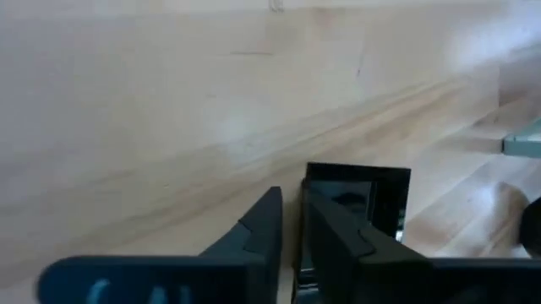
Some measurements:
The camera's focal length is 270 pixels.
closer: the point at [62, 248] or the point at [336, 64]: The point at [62, 248].
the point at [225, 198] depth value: 4.3 in.
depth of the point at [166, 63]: 3.6 in.
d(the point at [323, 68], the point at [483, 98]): 7.6 in.
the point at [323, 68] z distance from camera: 5.2 in.
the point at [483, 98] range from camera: 9.4 in.
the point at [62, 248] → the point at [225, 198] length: 2.1 in.
